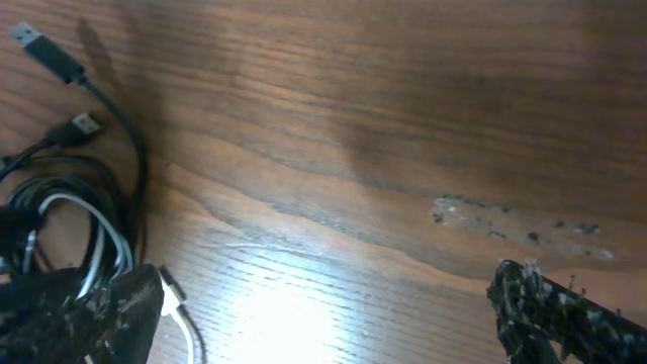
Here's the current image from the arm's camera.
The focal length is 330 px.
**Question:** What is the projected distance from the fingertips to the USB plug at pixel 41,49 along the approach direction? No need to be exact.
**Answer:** Along where the gripper points, the separation between its tips and the USB plug at pixel 41,49 is 15 cm.

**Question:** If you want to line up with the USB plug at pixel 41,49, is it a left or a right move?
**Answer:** In the photo, the USB plug at pixel 41,49 is found to the left of the gripper.

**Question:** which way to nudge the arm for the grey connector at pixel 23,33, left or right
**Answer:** Aligning the TCP with the grey connector at pixel 23,33 requires a shift to the left.

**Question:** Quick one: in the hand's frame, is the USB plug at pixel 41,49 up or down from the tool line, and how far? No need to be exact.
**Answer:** The TCP, moving up or down in the tool frame to center on the USB plug at pixel 41,49, needs to go 6 cm up.

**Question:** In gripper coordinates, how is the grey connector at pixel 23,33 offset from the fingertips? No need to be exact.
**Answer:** The hand-frame displacement from the fingertips to the grey connector at pixel 23,33 is 20 cm to the left, 7 cm up and 16 cm forward.

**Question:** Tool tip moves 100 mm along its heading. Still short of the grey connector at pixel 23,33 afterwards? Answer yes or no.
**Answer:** Yes

